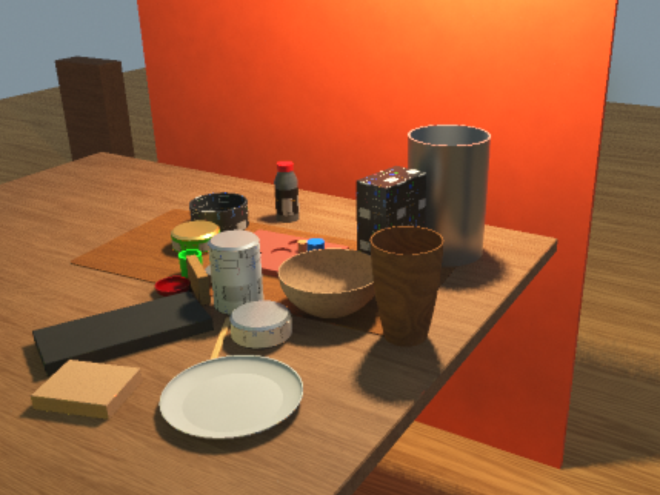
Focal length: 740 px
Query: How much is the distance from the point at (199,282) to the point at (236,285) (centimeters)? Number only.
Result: 7.3
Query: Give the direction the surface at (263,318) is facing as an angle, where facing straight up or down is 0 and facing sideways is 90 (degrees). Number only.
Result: 1
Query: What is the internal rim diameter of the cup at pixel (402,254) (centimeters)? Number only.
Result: 9.3
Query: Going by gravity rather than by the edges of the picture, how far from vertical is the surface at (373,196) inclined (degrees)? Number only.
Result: 0
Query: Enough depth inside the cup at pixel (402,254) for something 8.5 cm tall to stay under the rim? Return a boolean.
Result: true
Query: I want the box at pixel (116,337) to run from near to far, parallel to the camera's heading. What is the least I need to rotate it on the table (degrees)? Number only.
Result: 62
